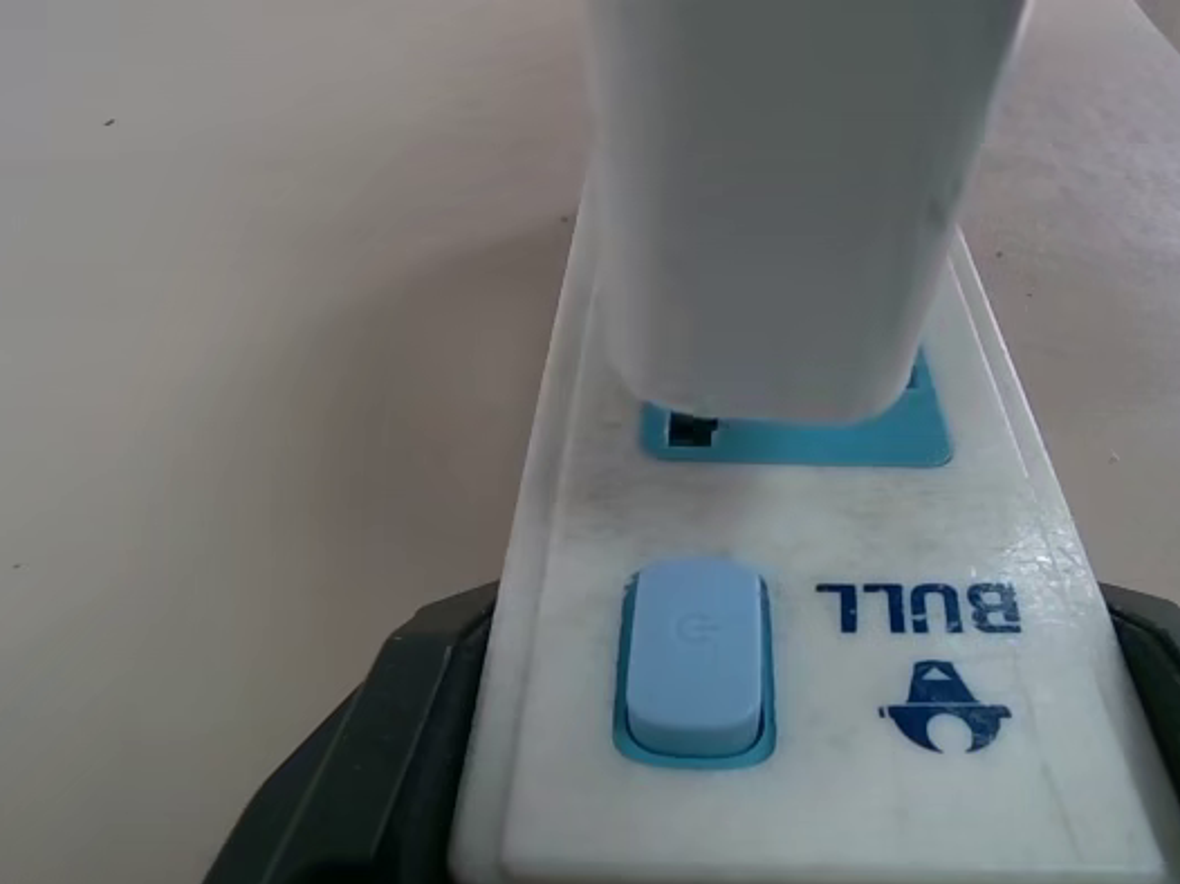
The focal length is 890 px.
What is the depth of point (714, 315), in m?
0.069
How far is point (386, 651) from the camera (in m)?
0.080
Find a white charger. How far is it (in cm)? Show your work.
Location: (786, 203)
Opposite edges: (600, 212), (954, 212)
Size in the image = 954 - 600 = 354 px
Physical size ≈ 2.5 cm
Distance from the camera = focal length * physical size / size in the image = 890 * 2.5 / 354 = 6.3 cm
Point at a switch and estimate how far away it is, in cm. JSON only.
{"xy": [694, 660], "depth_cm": 7.4}
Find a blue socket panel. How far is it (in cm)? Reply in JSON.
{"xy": [920, 429], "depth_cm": 10.0}
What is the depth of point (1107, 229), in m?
0.196
